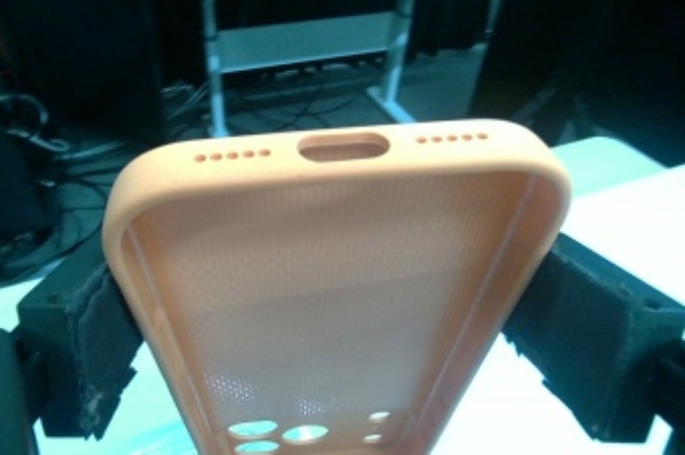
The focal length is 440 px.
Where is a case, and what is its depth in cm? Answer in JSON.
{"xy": [333, 294], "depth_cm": 8.5}
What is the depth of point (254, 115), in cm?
176.2
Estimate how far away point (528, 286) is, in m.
0.080
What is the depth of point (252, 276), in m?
0.079
